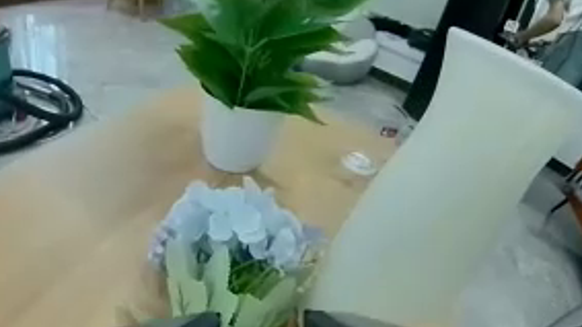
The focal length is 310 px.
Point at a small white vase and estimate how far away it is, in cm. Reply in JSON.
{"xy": [237, 138], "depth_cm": 34.9}
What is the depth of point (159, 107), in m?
0.46
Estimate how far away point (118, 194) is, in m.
0.30
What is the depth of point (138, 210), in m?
0.30
